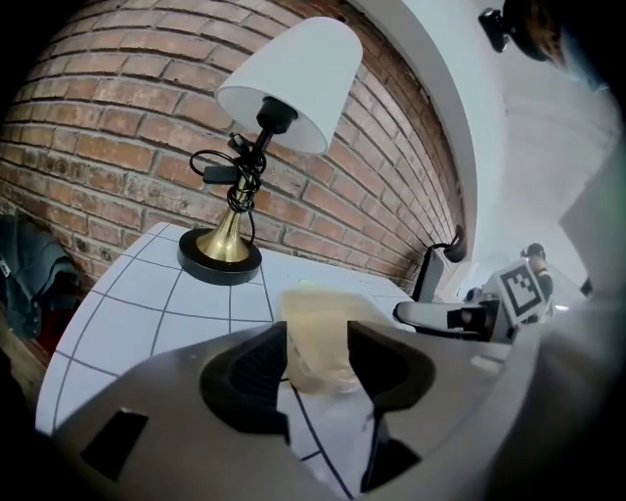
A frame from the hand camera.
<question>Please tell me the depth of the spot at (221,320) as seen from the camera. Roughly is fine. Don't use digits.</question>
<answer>Fourteen centimetres.</answer>
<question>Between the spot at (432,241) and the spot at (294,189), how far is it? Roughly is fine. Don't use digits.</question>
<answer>Ninety-three centimetres.</answer>
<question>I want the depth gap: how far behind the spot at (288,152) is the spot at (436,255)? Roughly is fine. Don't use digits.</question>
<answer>Forty-one centimetres.</answer>
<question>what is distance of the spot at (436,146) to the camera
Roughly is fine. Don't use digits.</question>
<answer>Forty-four centimetres.</answer>
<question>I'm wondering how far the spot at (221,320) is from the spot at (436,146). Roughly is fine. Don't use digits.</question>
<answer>Eighty-five centimetres.</answer>
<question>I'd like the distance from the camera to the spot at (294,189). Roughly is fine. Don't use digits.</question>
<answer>Thirty-two centimetres.</answer>
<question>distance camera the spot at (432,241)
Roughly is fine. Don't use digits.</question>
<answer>Eighty centimetres.</answer>
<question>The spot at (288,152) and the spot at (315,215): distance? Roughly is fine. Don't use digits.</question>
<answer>Sixteen centimetres.</answer>
